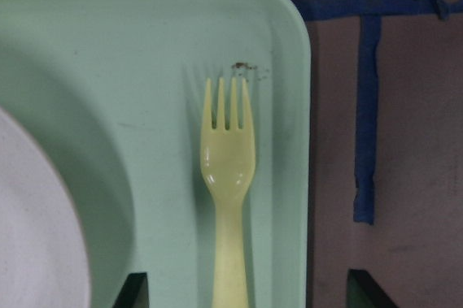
Prompt: Where do I need to move, side to side and up and down, to be pointing at the fork? A rough figure will do.
Response: Left: 7 millimetres; up: 53 millimetres.

Prompt: Tool tip moves 10 millimetres along its heading. Still short of the plate at column 24, row 280 afterwards? True or false?
Response: True.

Prompt: Give me the side offset to the plate at column 24, row 280, measured from the fingertips. A rough figure will do.
Response: Left: 110 millimetres.

Prompt: Report the distance the fork lies ahead of the fingertips along the gripper's heading. A rough figure will do.
Response: 22 millimetres.

